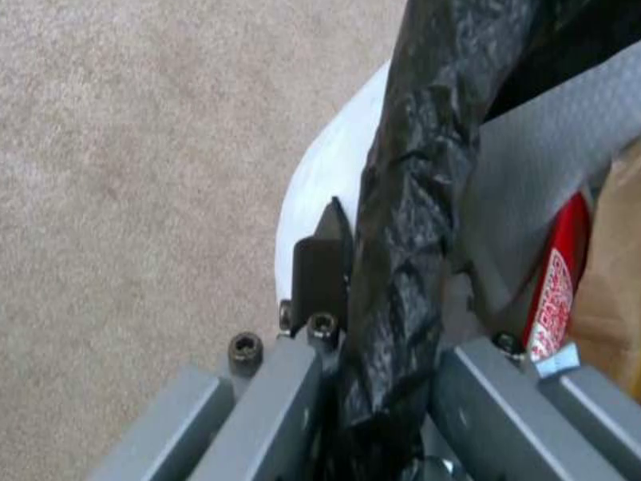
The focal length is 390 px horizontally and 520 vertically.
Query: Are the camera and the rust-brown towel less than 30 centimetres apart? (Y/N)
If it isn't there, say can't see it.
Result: can't see it
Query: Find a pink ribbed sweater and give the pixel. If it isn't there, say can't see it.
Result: can't see it
